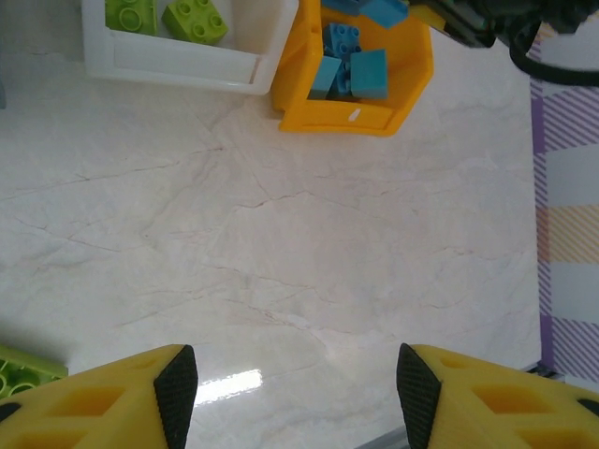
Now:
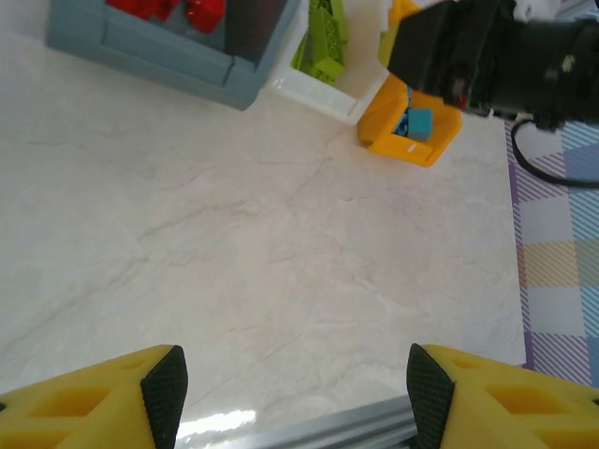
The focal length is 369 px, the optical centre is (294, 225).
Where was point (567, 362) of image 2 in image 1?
[596, 356]
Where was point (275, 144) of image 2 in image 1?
[112, 144]
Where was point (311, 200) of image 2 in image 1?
[187, 220]
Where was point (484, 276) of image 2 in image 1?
[485, 265]
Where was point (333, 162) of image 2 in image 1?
[227, 153]
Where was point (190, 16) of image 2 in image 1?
out of view
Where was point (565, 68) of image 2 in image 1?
out of view
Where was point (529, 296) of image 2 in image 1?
[552, 274]
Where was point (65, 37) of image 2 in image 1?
out of view
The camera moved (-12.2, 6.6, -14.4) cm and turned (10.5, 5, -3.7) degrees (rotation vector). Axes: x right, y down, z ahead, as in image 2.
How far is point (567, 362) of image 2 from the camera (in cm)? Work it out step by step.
Same point in image 1: (596, 356)
Lens distortion: small
Without the rotation = (596, 356) rotated by (-10.5, -5, 3.7) degrees = (558, 446)
Shift in y = 446 - 362 = 84 px
Pixels from centre = 446 - 225 = 221 px
Depth = (focal length * move down - pixels from centre * move ahead) / shift = (369 * 6.6 - 221 * (-14.4)) / 84 = (2435.4 - (-3182.4)) / 84 = 5617.8 / 84 = 66.9 cm
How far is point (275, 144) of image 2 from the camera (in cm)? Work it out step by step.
Same point in image 1: (112, 144)
Lens distortion: small
Without the rotation = (112, 144) rotated by (-10.5, -5, 3.7) degrees = (79, 198)
Shift in x = 79 - 275 = -196 px
Pixels from centre = 79 - 294 = -215 px
Depth = (focal length * move right - pixels from centre * move ahead) / shift = (369 * (-12.2) - (-215) * (-14.4)) / (-196) = (-4501.8 - 3096) / (-196) = -7597.8 / (-196) = 38.8 cm
